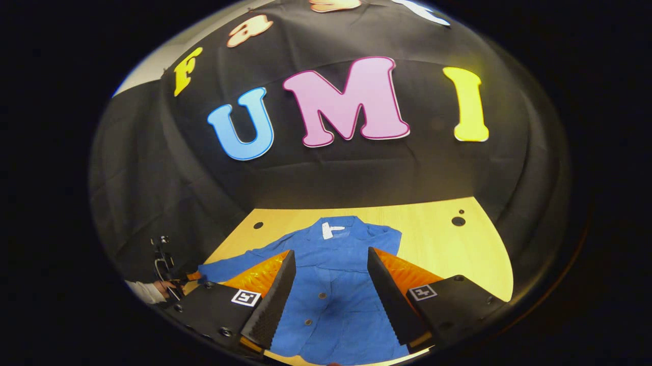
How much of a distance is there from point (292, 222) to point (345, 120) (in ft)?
1.716

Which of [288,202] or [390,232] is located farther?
[288,202]

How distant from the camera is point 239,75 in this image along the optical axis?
42.3 cm

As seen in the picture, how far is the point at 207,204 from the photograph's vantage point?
2.428ft

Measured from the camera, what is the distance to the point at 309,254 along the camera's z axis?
498mm

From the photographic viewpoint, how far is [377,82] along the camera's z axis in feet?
1.177

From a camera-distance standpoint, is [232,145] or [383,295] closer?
[383,295]

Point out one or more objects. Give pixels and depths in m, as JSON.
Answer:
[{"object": "blue button-up shirt", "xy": [331, 284], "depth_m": 0.363}, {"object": "yellow wooden table", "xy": [448, 244], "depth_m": 0.382}]

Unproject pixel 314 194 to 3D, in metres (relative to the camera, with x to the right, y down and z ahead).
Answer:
(-0.056, 0.039, 0.706)

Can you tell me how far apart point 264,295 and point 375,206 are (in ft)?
2.128

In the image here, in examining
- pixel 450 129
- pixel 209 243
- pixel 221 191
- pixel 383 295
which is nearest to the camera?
pixel 383 295

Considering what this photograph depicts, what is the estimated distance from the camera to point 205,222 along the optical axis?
799 mm

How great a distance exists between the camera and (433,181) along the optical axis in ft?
1.722

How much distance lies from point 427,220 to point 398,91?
50.6 cm

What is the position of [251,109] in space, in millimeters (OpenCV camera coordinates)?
(-290, -340, 512)

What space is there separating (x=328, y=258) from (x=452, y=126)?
0.620 m

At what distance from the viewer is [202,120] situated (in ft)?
1.711

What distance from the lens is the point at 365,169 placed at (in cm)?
56.8
